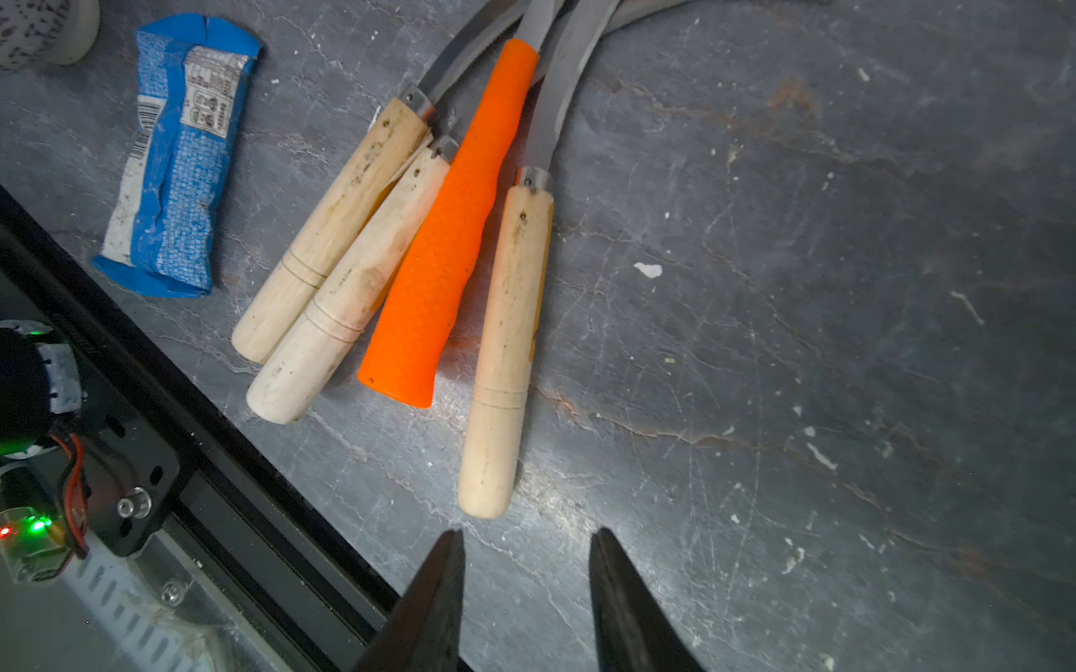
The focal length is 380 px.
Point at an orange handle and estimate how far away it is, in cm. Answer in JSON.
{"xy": [398, 369], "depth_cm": 14.6}
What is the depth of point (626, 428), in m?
0.165
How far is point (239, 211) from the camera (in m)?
0.197
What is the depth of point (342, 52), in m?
0.185
